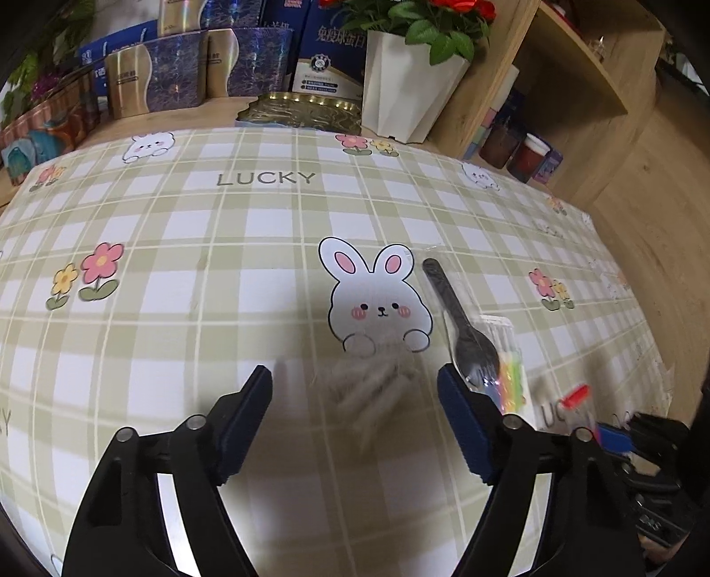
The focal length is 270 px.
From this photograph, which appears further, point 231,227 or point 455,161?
point 455,161

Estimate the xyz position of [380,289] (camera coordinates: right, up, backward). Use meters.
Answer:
(0.019, 0.004, -0.185)

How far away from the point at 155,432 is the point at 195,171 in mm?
225

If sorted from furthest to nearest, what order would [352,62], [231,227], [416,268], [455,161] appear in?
[352,62], [455,161], [416,268], [231,227]

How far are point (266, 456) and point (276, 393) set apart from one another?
0.111ft

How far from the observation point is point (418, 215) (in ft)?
0.815

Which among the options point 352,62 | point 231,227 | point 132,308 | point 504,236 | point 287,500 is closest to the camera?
point 287,500

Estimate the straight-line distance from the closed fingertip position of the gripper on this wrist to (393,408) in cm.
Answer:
3.7

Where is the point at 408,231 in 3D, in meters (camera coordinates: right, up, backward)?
(0.048, 0.055, -0.230)

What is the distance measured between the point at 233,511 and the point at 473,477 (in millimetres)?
133

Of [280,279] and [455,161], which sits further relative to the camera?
[455,161]

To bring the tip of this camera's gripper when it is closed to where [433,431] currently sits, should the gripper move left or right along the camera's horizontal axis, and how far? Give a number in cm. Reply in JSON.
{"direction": "right", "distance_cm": 4.6}

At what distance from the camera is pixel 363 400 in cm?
13.9

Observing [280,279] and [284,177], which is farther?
[284,177]

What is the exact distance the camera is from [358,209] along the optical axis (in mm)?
230

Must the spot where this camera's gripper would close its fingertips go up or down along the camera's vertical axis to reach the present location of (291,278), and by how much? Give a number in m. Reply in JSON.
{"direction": "up", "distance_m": 0.045}

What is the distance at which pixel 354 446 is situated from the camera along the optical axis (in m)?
0.124

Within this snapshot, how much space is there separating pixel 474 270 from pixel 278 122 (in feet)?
1.200

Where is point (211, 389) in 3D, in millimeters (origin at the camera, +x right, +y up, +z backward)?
(-72, -48, -121)

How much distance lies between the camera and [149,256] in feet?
0.496

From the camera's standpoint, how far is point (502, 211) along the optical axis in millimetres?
318

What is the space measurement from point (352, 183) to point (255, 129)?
0.514ft

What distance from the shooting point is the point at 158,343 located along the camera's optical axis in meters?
0.124

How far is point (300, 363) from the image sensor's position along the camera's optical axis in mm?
142

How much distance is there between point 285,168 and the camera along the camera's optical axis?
242 mm

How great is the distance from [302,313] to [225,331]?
1.85 inches

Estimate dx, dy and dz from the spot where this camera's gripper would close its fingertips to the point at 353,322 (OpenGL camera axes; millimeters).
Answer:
(0, 18, -35)
